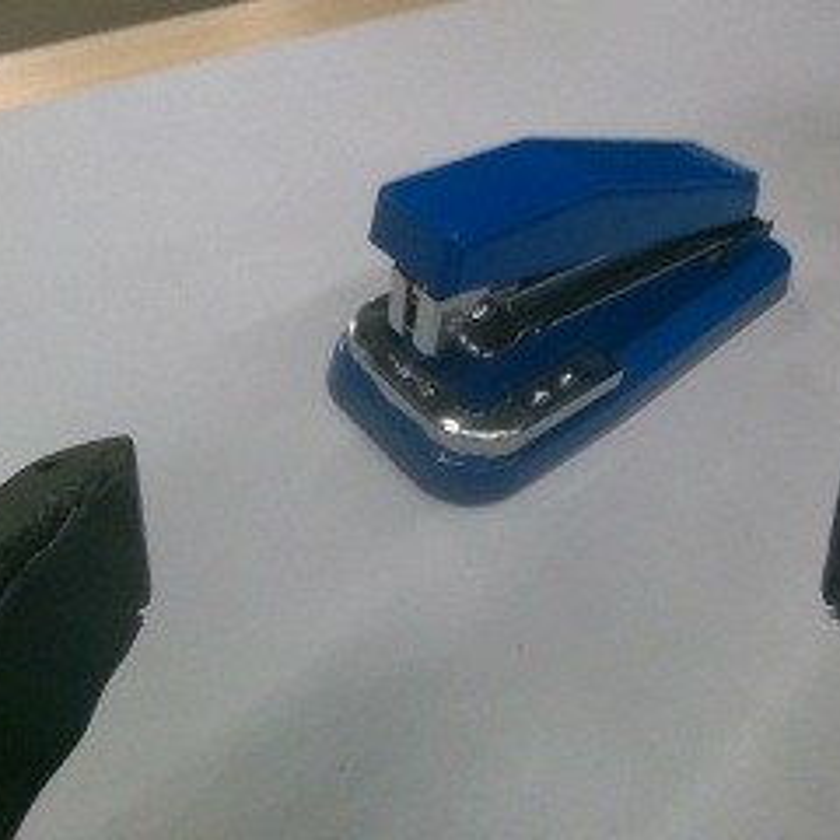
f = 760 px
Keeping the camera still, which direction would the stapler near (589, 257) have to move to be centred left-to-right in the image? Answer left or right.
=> left
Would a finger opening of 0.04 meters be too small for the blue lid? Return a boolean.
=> false
